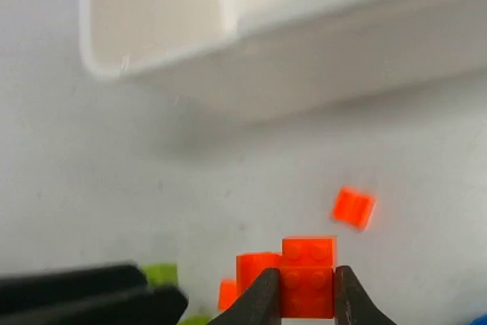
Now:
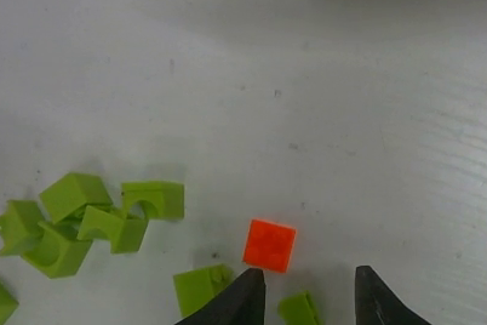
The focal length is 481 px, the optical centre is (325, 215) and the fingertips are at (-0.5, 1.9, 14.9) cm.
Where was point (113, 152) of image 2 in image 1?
[131, 248]
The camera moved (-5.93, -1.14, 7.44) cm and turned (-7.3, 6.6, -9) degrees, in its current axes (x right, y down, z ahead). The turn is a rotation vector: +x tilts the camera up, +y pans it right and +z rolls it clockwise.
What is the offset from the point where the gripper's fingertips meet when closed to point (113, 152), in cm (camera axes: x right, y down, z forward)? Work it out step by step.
Match in image 1: (131, 248)
Lens distortion: small
With the camera's turn undone = (131, 248) rotated by (7.3, -6.6, 9) degrees = (64, 150)
Parallax in x = 64 - 113 = -49 px
Pixels from centre = 64 - 325 = -261 px
Depth = (focal length · move right - pixels from centre · move ahead) / parallax = (481 · (-5.93) - (-261) · 7.44) / (-49) = (-2852.33 - (-1941.84)) / (-49) = -910.49 / (-49) = 18.6 cm
Right of the camera = (x - centre x) · depth / focal length = (113 - 325) · 18.6 / 481 = -8.2 cm
Down from the camera = (y - centre y) · depth / focal length = (152 - 215) · 18.6 / 481 = -2.4 cm
Offset = (right, down, depth) - fingertips = (-8.2, -2.4, 18.6) - (-0.5, 1.9, 14.9) = (-7.7, -4.3, 3.7) cm
Between the fingers? no
